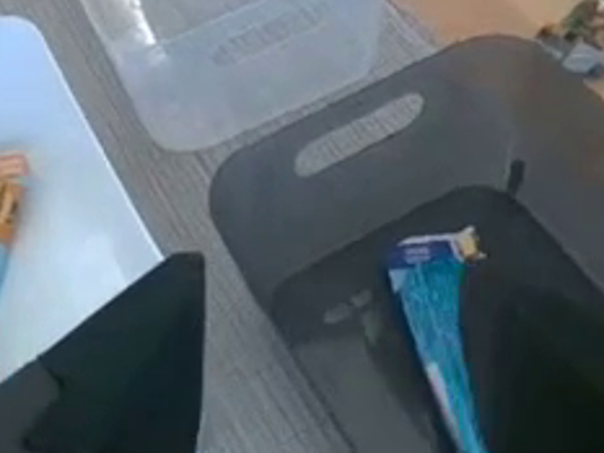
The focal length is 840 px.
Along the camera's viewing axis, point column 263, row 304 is 36.0 centimeters out.
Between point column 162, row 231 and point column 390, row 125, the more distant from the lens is point column 162, row 231.
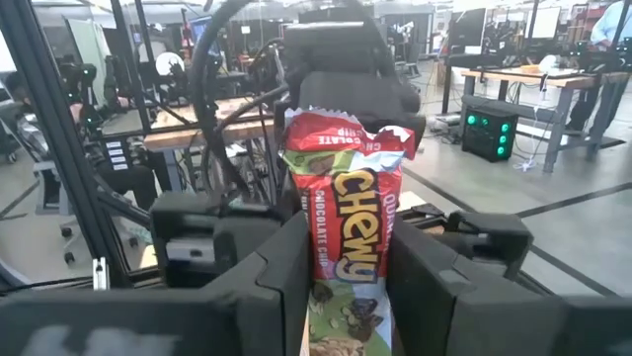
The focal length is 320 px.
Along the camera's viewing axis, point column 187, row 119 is 195.1 centimeters out.
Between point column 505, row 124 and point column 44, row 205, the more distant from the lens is point column 505, row 124.
